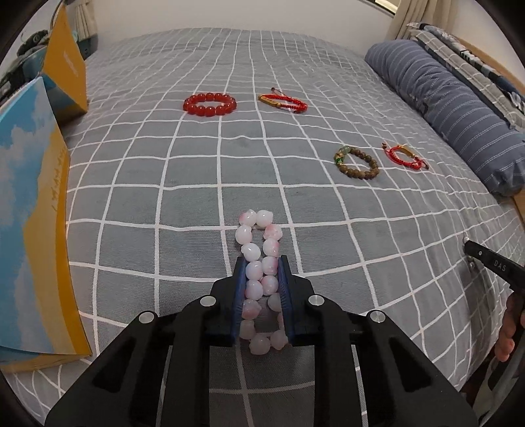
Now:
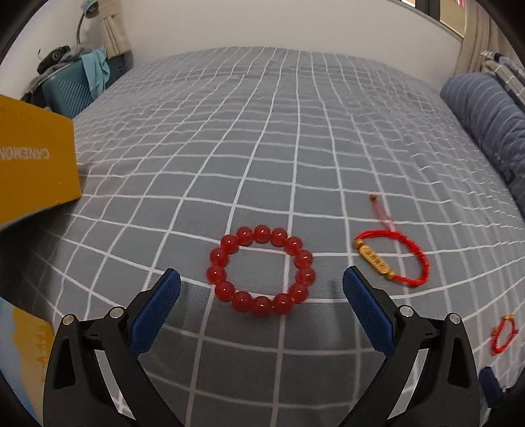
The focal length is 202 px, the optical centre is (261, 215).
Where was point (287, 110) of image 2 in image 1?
[225, 64]
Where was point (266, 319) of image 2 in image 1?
[212, 114]
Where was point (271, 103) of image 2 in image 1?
[215, 61]
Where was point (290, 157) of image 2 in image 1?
[225, 79]
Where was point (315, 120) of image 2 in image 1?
[244, 67]
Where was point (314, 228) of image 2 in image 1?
[236, 95]
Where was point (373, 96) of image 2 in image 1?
[295, 57]
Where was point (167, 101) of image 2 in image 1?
[139, 66]
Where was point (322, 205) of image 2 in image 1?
[241, 90]
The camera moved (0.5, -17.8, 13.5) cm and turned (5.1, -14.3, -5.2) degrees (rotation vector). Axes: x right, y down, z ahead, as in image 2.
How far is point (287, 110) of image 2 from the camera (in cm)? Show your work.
In image 1: (225, 64)
Lens distortion: too large to triangulate
Estimated depth ~ 32.4 cm
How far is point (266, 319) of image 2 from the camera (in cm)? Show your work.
In image 1: (212, 114)
Lens distortion: too large to triangulate
Estimated depth ~ 11.6 cm
